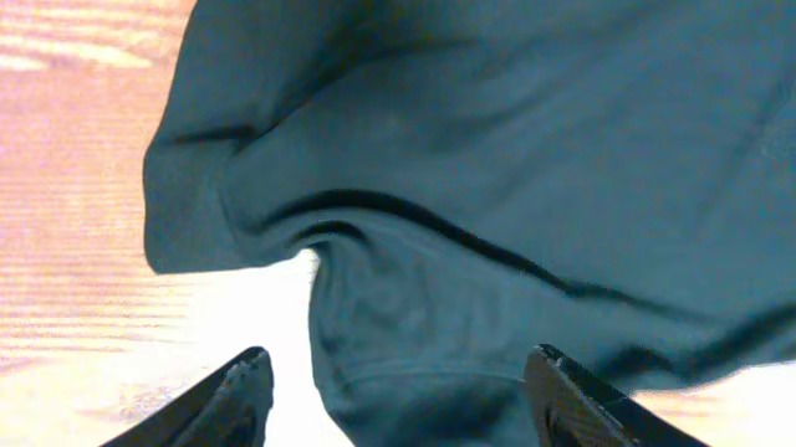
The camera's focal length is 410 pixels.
> Left or right of the gripper: the fabric located at (518, 155)? Answer in JSON.
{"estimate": "right"}
> How far must I push the gripper forward so the fingertips line up with the fabric located at (518, 155) in inches? Answer in JSON.
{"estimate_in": 7.8}
